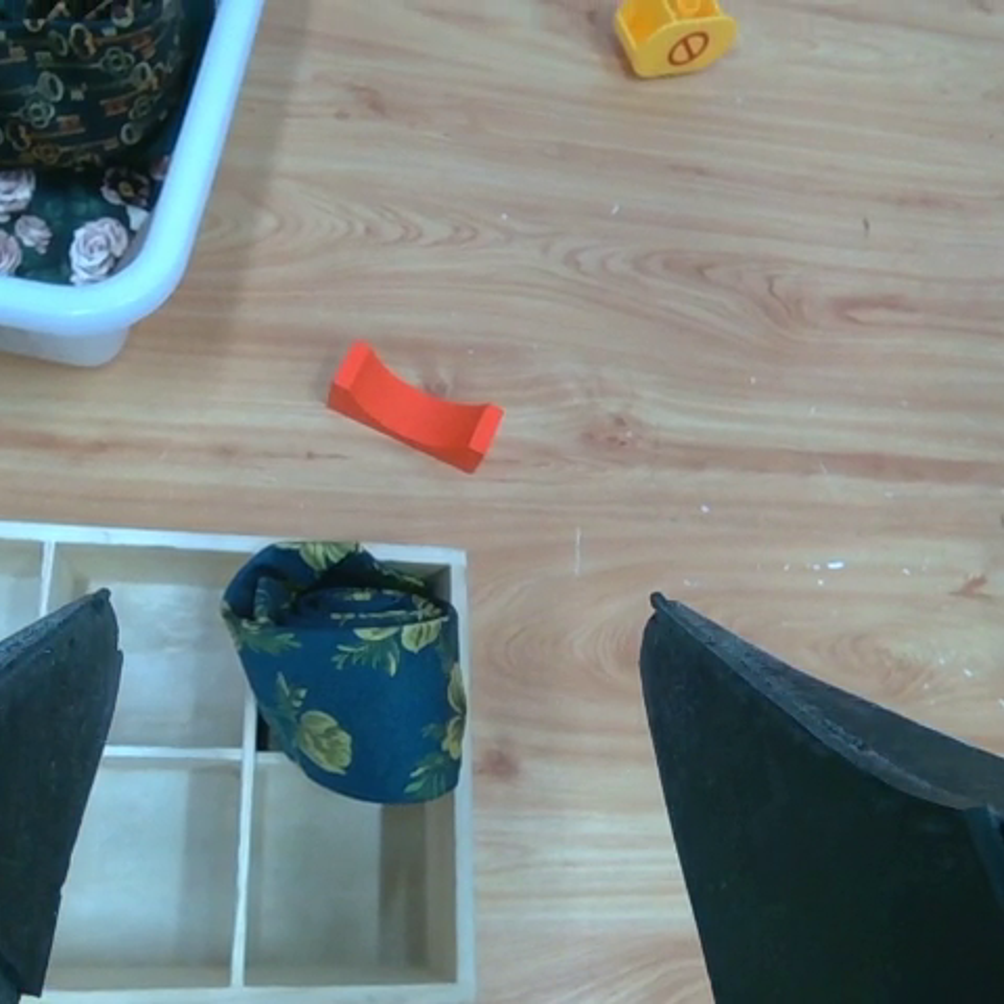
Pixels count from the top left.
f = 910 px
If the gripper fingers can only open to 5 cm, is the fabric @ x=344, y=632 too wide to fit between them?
Yes
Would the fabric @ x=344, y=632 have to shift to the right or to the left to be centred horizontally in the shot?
Right
